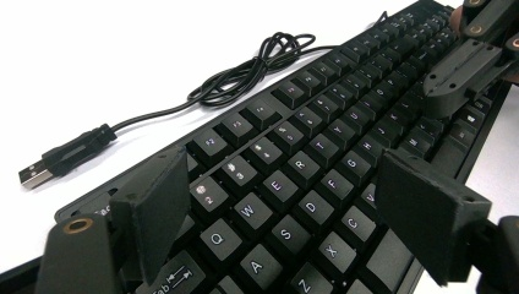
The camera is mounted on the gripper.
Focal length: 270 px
> What is the distance between the camera and the USB plug located at column 65, row 156? Report lengths in cm. Roughly is fine.
13
> Depth reading at the keyboard located at column 285, row 233? Report lengths in cm. Roughly is fine.
12
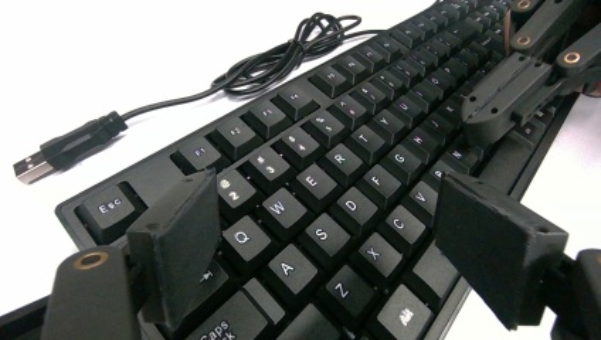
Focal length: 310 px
> What is the distance between the camera and the keyboard located at column 330, row 155? Report lengths in cm. Roughly is fine.
14
> Depth reading at the USB plug located at column 65, row 149? Report lengths in cm. Roughly is fine.
13
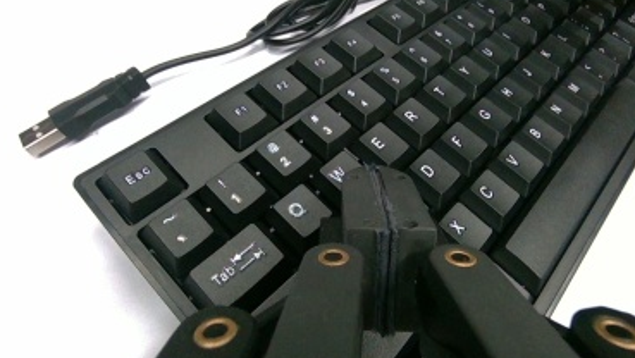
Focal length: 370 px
> What is the distance between the camera and the keyboard located at column 494, row 86? Report lengths in cm. Roughly is fine.
15
> Depth reading at the USB plug located at column 73, row 117? Report lengths in cm. Roughly is fine.
13
